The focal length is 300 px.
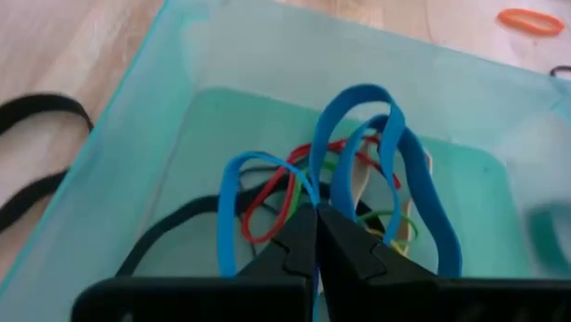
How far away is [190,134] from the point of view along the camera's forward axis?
0.187 meters

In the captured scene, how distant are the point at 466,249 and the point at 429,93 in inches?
3.95

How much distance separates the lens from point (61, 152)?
0.166m

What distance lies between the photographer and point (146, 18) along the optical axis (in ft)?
0.752

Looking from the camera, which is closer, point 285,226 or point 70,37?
point 285,226

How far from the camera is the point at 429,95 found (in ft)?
0.645

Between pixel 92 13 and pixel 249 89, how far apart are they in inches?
5.17

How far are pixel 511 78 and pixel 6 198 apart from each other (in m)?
0.284

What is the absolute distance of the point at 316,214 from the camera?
0.308 ft

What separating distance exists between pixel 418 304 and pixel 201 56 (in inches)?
7.32

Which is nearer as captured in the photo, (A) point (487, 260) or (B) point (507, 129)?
(A) point (487, 260)

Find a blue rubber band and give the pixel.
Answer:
(423,194)

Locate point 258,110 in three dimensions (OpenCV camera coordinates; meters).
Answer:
(-0.018, -0.034, 0.206)

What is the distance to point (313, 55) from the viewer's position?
184mm

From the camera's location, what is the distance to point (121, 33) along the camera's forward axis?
21.7 cm

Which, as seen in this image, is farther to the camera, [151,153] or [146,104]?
[151,153]

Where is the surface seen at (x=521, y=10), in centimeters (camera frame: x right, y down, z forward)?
(26.9, -17.1, 34.5)

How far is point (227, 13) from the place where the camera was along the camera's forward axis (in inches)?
6.57
